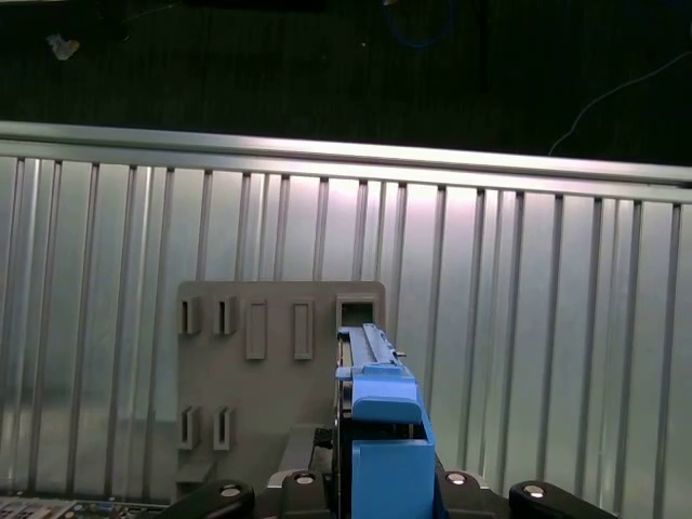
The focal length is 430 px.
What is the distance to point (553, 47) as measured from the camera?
1239 millimetres

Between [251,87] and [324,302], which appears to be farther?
[251,87]

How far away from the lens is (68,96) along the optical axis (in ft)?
4.133

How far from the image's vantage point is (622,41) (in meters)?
1.238

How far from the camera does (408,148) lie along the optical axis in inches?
16.97

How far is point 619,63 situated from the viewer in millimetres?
1234

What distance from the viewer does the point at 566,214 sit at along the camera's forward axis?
0.431 metres

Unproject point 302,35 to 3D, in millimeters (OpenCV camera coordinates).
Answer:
(-131, -679, 1256)

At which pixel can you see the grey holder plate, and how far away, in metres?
[271,369], 0.422 metres

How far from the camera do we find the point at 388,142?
1236 millimetres

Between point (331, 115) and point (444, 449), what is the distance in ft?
3.387

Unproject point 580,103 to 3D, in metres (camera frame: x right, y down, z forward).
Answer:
(0.678, -0.469, 1.229)

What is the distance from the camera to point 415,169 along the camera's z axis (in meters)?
0.431

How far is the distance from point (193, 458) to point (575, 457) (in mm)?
383

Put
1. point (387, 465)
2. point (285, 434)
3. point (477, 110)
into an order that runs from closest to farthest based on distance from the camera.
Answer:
point (387, 465)
point (285, 434)
point (477, 110)

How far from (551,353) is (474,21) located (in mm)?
1159

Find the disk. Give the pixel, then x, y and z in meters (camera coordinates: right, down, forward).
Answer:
(377, 411), at (0.008, 0.037, 0.109)

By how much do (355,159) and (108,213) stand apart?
0.848 feet
